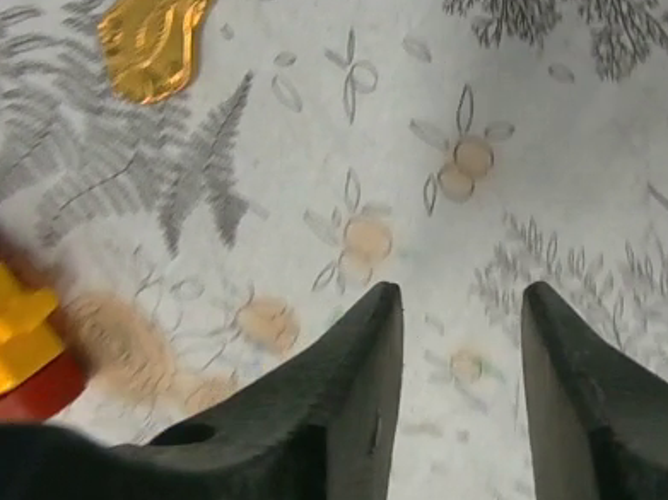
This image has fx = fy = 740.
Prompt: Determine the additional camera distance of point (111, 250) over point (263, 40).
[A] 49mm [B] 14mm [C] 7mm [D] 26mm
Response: A

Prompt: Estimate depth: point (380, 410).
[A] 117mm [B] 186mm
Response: A

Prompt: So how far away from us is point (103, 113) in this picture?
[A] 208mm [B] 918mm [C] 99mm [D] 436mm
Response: A

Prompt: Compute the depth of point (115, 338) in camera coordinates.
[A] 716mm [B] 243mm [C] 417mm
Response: B

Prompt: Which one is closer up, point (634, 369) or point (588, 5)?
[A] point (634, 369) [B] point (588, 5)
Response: A

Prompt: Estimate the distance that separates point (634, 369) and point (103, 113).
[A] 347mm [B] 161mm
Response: B

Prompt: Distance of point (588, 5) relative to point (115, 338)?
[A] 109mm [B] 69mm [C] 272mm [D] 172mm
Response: D

